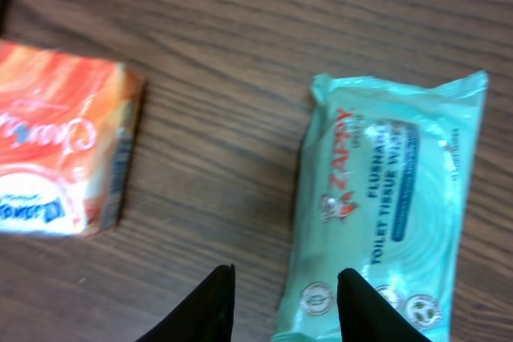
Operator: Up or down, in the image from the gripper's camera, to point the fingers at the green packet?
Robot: up
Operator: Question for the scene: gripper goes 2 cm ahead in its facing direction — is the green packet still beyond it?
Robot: yes
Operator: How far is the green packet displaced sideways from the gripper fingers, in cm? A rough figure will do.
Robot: right by 4 cm
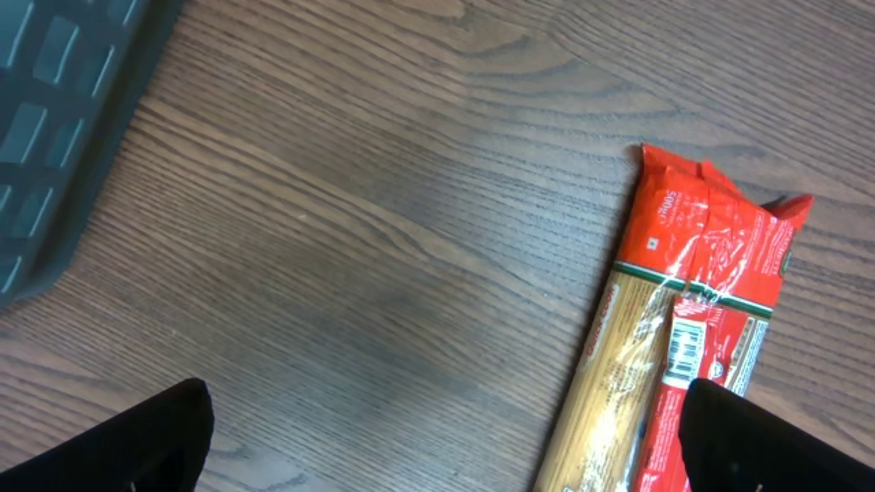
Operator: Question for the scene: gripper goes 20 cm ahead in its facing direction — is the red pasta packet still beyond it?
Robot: no
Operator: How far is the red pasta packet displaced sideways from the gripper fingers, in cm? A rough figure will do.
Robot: right by 15 cm
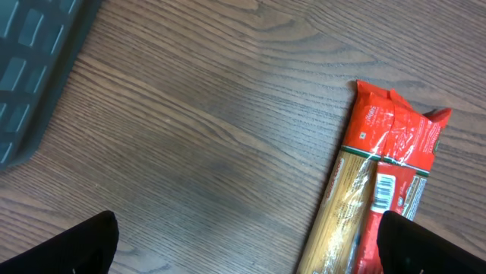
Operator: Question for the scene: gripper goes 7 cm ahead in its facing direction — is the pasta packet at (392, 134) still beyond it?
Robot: yes
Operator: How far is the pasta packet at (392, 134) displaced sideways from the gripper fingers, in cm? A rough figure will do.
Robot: right by 13 cm
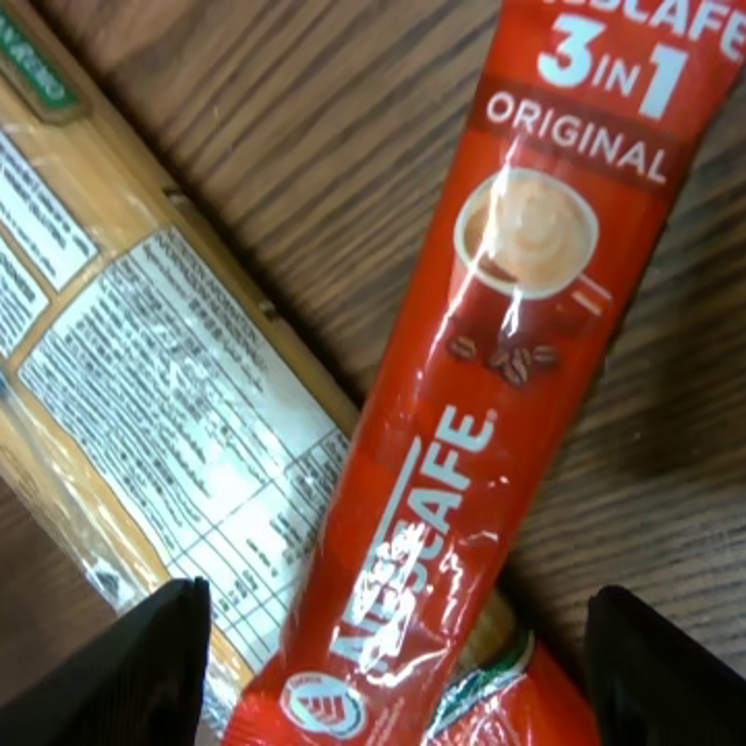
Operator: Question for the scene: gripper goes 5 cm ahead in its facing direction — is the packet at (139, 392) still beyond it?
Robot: no
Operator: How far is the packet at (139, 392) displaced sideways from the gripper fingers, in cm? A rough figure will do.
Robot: left by 5 cm
